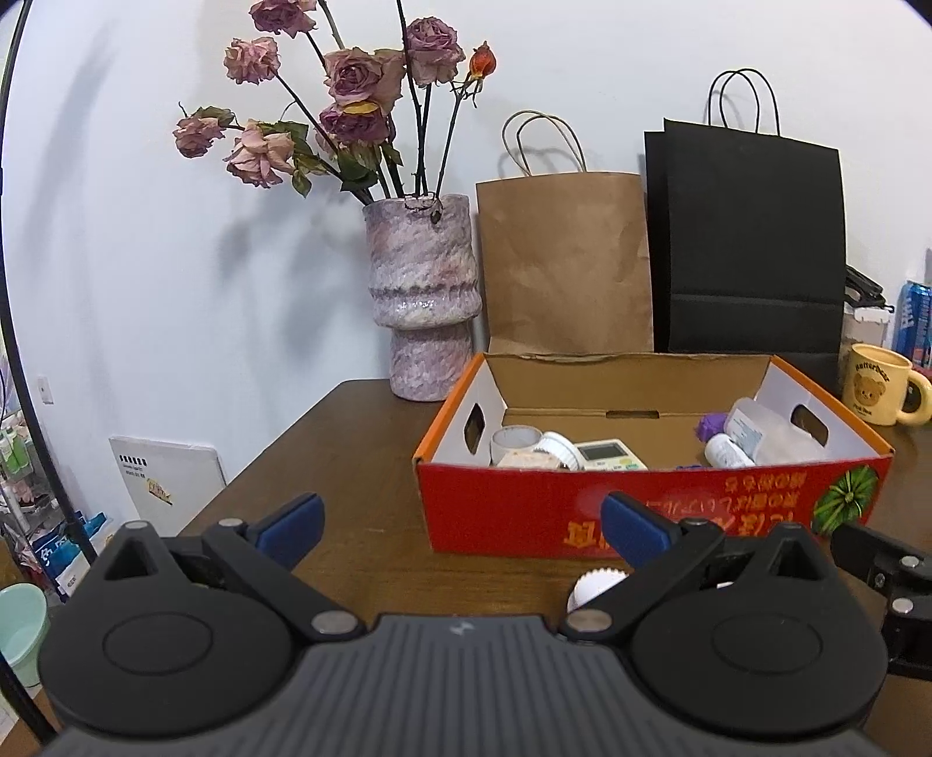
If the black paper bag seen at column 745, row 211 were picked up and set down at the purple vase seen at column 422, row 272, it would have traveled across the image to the left.
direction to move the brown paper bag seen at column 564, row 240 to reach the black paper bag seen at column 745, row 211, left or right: right
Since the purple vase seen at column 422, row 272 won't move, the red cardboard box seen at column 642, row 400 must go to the left in the image to meet it.
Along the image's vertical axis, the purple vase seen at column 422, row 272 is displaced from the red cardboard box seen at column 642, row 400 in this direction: up.
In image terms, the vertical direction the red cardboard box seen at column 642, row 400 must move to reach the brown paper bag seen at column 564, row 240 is up.
